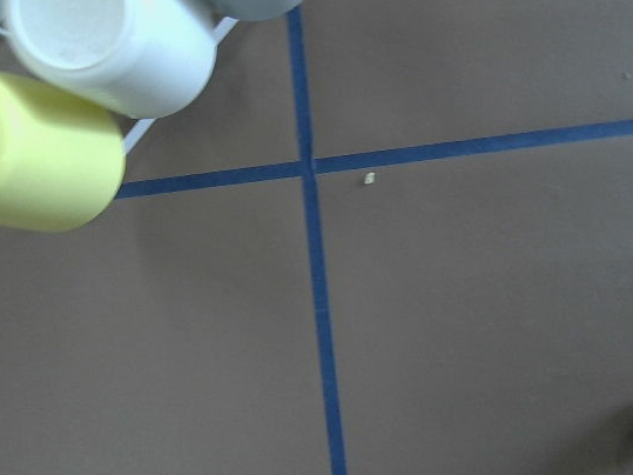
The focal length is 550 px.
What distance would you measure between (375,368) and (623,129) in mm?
219

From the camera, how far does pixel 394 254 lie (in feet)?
1.157

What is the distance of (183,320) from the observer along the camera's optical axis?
1.189ft

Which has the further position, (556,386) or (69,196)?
(556,386)

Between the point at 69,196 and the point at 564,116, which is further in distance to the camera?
the point at 564,116

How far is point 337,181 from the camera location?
1.164ft

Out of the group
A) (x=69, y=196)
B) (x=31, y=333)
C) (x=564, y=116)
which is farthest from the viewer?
(x=31, y=333)

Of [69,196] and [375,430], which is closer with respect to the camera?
[69,196]

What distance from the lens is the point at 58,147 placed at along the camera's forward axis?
22.9cm

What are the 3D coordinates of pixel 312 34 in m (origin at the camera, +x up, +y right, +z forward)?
(0.132, -0.002, 0.355)

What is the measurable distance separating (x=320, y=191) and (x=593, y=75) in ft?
0.619

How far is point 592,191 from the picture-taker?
0.344 meters

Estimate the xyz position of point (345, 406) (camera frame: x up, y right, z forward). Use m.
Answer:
(-0.110, 0.019, 0.356)

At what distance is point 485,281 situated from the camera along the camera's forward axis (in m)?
0.349

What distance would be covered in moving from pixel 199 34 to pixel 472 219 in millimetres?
200

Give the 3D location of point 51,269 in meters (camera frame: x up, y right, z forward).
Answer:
(-0.022, -0.177, 0.368)

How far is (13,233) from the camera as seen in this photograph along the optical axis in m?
0.369

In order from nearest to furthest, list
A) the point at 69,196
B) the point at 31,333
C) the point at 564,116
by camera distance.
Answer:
the point at 69,196 < the point at 564,116 < the point at 31,333

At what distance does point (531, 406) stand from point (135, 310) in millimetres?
264

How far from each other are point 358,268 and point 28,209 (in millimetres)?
195

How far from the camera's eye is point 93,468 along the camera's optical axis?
0.367m

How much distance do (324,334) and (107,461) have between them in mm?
168

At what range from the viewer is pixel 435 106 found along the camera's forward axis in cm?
35.0
